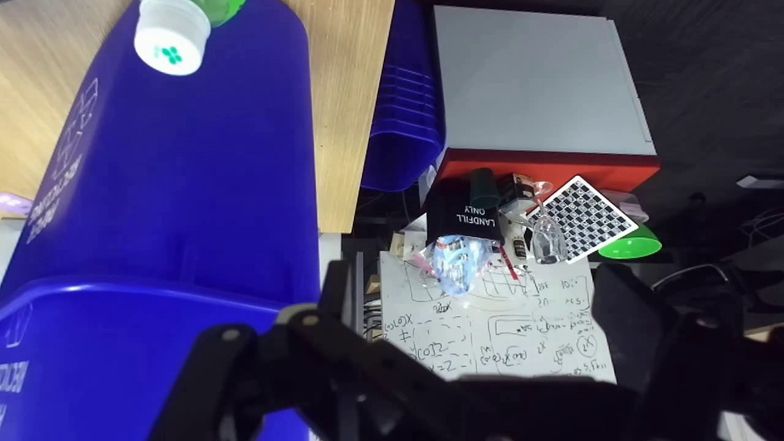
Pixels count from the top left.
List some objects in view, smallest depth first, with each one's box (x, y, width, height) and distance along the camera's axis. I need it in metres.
1. green plastic bottle: [134, 0, 112, 76]; 0.208 m
2. blue recycling bin: [0, 0, 319, 441]; 0.271 m
3. crumpled plastic wrapper: [415, 235, 83, 61]; 0.973 m
4. blue recycling bin: [361, 0, 84, 192]; 1.008 m
5. green bowl: [598, 224, 64, 36]; 1.047 m
6. clear wine glass: [532, 181, 36, 83]; 1.054 m
7. clear wine glass: [508, 181, 45, 50]; 1.068 m

